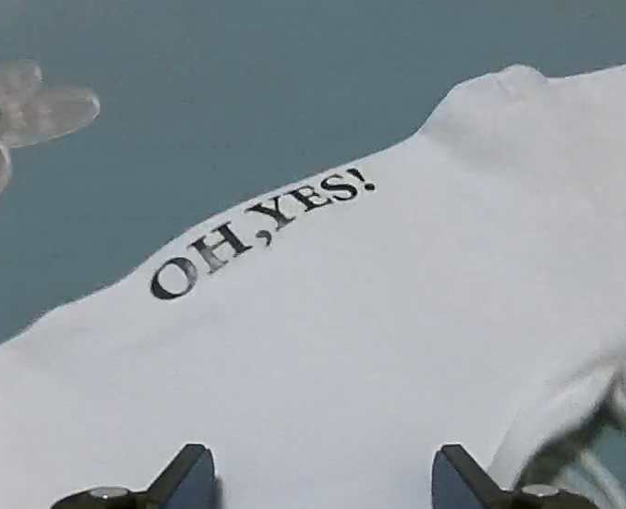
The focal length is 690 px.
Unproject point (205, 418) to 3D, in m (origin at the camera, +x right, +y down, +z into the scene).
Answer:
(-0.028, 0.043, 0.176)

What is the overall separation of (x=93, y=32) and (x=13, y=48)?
6.2cm

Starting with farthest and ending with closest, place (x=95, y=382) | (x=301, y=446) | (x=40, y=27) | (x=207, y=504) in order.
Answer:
(x=40, y=27), (x=95, y=382), (x=301, y=446), (x=207, y=504)

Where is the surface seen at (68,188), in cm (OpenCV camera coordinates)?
(-10.6, -3.0, 28.7)

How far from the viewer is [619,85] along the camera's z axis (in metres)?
0.31

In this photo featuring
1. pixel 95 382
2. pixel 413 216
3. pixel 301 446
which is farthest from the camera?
pixel 413 216

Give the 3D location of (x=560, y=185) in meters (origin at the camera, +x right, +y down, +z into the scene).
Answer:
(0.092, -0.027, 0.245)

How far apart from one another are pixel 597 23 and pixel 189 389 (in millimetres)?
340

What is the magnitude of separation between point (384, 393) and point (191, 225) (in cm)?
11.1

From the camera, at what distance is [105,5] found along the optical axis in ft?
1.61

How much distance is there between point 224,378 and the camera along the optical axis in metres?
0.19

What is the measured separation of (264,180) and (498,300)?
0.372 feet

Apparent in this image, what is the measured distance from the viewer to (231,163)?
0.941 feet

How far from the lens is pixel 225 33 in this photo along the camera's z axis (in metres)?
0.41

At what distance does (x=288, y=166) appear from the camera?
0.28 metres

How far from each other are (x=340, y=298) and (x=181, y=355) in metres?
0.05

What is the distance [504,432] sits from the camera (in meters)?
0.16

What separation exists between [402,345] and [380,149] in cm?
11.6

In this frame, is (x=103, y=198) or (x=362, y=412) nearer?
(x=362, y=412)

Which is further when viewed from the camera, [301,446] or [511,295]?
[511,295]

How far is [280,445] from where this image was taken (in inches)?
6.58

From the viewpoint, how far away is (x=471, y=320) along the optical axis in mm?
195

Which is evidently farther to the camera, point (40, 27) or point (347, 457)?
point (40, 27)
